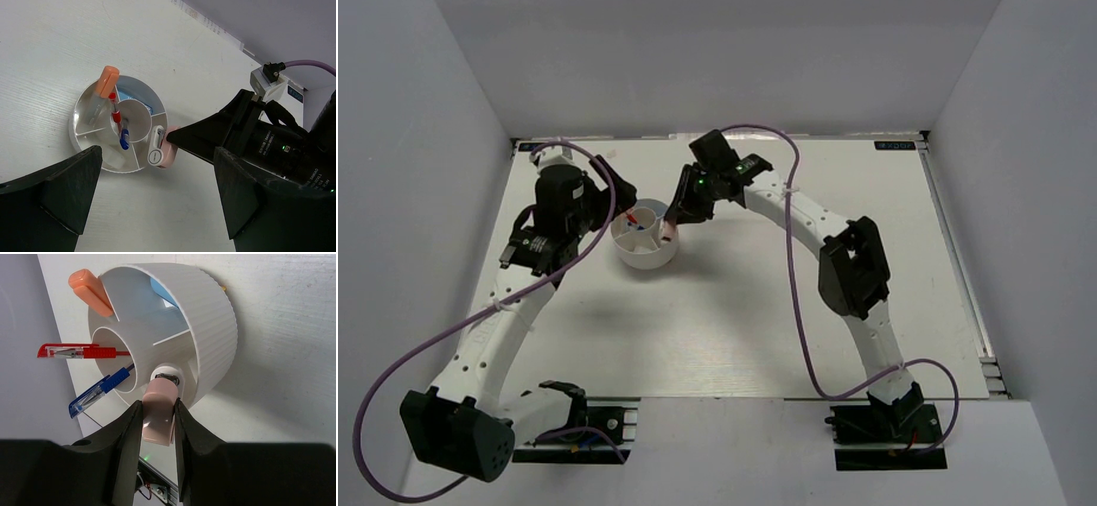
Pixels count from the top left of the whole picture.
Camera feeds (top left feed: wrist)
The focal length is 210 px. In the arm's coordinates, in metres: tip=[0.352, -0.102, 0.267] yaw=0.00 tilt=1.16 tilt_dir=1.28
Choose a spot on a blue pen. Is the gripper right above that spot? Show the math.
Blue pen: at (124, 139)
Going straight down, the gripper lands at: (82, 159)
Gap right in the picture ≈ 0.021 m
Gap up in the picture ≈ 0.023 m
Picture right, in the arm's axes = (cos(yaw), sin(yaw)) = (cos(0.00), sin(0.00)) = (1.000, 0.000)
Picture up, in the arm's axes = (-sin(yaw), cos(yaw)) = (0.000, 1.000)
Move = gap right · picture right + gap up · picture up = 0.021 · (1.000, 0.000) + 0.023 · (0.000, 1.000) = (0.021, 0.023) m
Goal = tip + move = (0.352, -0.102) + (0.021, 0.023) = (0.373, -0.079) m
Distance to move = √(0.021² + 0.023²) = 0.031 m
Lined up (within 0.02 m)? 0.031 ≥ 0.02, so no
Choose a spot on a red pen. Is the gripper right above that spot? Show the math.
Red pen: at (114, 107)
Going straight down, the gripper lands at: (82, 159)
Gap right in the picture ≈ 0.005 m
Gap up in the picture ≈ 0.060 m
Picture right, in the arm's axes = (cos(yaw), sin(yaw)) = (cos(0.00), sin(0.00)) = (1.000, 0.000)
Picture up, in the arm's axes = (-sin(yaw), cos(yaw)) = (0.000, 1.000)
Move = gap right · picture right + gap up · picture up = 0.005 · (1.000, 0.000) + 0.060 · (0.000, 1.000) = (0.005, 0.060) m
Goal = tip + move = (0.352, -0.102) + (0.005, 0.060) = (0.357, -0.042) m
Distance to move = √(0.005² + 0.060²) = 0.060 m
Lined up (within 0.02 m)? 0.060 ≥ 0.02, so no
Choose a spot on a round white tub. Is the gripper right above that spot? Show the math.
Round white tub: at (79, 113)
Going straight down, the gripper lands at: (82, 159)
Gap right in the picture ≈ -0.025 m
Gap up in the picture ≈ 0.063 m
Picture right, in the arm's axes = (cos(yaw), sin(yaw)) = (cos(0.00), sin(0.00)) = (1.000, 0.000)
Picture up, in the arm's axes = (-sin(yaw), cos(yaw)) = (0.000, 1.000)
Move = gap right · picture right + gap up · picture up = -0.025 · (1.000, 0.000) + 0.063 · (0.000, 1.000) = (-0.025, 0.063) m
Goal = tip + move = (0.352, -0.102) + (-0.025, 0.063) = (0.327, -0.039) m
Distance to move = √((-0.025)² + 0.063²) = 0.068 m
Lined up (within 0.02 m)? 0.068 ≥ 0.02, so no
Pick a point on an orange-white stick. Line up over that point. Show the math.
Orange-white stick: at (107, 79)
Going straight down, the gripper lands at: (82, 159)
Gap right in the picture ≈ 0.002 m
Gap up in the picture ≈ 0.107 m
Picture right, in the arm's axes = (cos(yaw), sin(yaw)) = (cos(0.00), sin(0.00)) = (1.000, 0.000)
Picture up, in the arm's axes = (-sin(yaw), cos(yaw)) = (0.000, 1.000)
Move = gap right · picture right + gap up · picture up = 0.002 · (1.000, 0.000) + 0.107 · (0.000, 1.000) = (0.002, 0.107) m
Goal = tip + move = (0.352, -0.102) + (0.002, 0.107) = (0.354, 0.005) m
Distance to move = √(0.002² + 0.107²) = 0.107 m
Lined up already (within 0.02 m)? 0.107 ≥ 0.02, so no
